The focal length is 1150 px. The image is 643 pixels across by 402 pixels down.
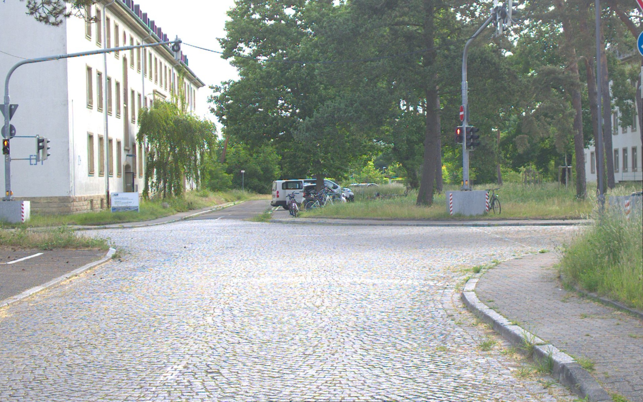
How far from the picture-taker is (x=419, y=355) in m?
10.3

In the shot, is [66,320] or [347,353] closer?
[347,353]

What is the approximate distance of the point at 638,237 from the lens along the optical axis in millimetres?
14459

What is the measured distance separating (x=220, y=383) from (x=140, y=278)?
10.5 meters

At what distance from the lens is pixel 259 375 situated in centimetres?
921

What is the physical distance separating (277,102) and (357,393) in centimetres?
5329

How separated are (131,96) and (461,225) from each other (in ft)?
121

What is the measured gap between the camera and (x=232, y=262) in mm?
21596

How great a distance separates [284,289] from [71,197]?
130 ft

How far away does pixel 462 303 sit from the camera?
1487 cm

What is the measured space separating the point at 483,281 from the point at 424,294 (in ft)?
4.93

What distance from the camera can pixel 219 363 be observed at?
9.72 meters

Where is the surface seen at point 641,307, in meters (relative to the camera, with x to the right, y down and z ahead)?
(3.34, 1.14, 11.88)

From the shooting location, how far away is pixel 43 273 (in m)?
20.1

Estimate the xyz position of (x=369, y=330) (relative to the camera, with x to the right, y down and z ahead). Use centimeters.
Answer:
(52, 137, 1181)

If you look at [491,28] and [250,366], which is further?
[491,28]

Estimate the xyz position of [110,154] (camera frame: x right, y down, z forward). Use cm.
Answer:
(-1121, -224, 6140)

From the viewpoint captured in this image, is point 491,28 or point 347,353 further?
point 491,28

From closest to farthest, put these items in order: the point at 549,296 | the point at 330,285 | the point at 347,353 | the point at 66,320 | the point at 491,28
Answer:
the point at 347,353, the point at 66,320, the point at 549,296, the point at 330,285, the point at 491,28

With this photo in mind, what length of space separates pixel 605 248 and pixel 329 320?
415cm

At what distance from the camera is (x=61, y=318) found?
13431 mm

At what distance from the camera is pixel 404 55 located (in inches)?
1841

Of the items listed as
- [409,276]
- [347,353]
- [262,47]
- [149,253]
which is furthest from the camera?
[262,47]
